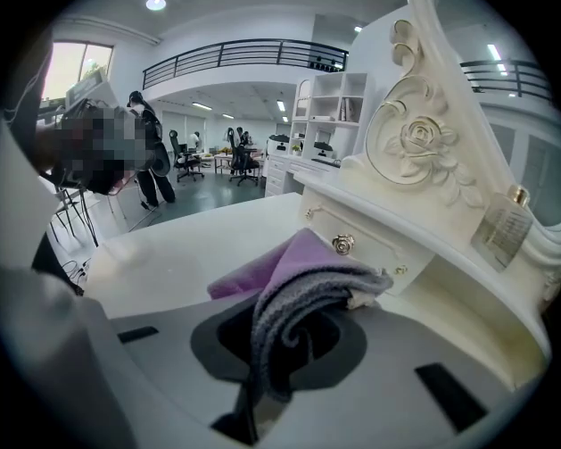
Relative to the camera, the small rose-shaped metal knob at (343, 244) sits at a depth of 0.134 metres.
The distance from the camera to pixel (182, 194) exceeds that to pixel (278, 166) by 0.374 metres.
Of the pair pixel (174, 143) and pixel (296, 200), the one farther out is pixel (174, 143).
Pixel (161, 205) sits 1.615 metres from the camera.
The depth of pixel (363, 186) is 0.204 metres.
The estimated depth of pixel (336, 224) from the camera is 0.146 metres.
